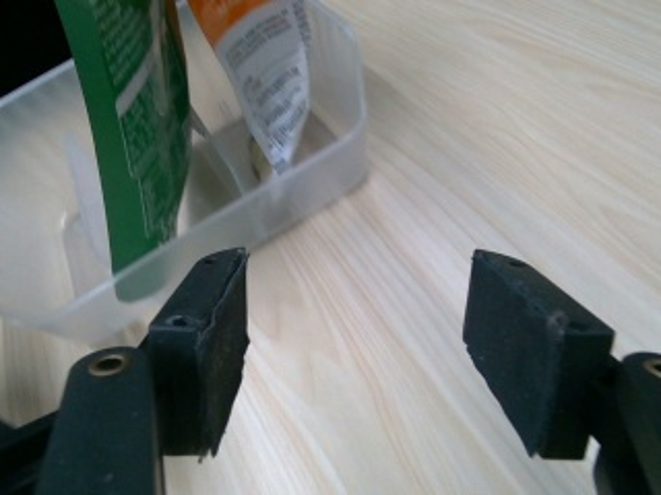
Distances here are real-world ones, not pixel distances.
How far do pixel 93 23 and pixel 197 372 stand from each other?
13.9 cm

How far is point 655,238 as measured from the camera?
0.23 meters

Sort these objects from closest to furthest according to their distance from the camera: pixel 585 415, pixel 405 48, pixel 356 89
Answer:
pixel 585 415, pixel 356 89, pixel 405 48

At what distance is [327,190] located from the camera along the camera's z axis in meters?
0.27

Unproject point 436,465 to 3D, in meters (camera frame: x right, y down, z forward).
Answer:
(0.046, 0.095, 0.196)

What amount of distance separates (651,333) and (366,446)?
0.453 feet

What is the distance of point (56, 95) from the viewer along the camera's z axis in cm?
27.7

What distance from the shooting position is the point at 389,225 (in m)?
0.27

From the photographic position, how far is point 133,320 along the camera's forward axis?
25.9cm

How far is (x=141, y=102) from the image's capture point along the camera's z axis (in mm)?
188

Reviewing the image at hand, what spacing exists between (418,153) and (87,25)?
0.663ft

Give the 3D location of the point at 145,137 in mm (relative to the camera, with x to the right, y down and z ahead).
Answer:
(-82, -49, 196)

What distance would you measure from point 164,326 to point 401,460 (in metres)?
0.17

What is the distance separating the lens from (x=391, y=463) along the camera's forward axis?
0.20 m

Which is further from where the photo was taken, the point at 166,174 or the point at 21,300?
the point at 21,300

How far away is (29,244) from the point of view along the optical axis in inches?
11.09

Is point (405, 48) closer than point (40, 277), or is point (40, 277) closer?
point (40, 277)
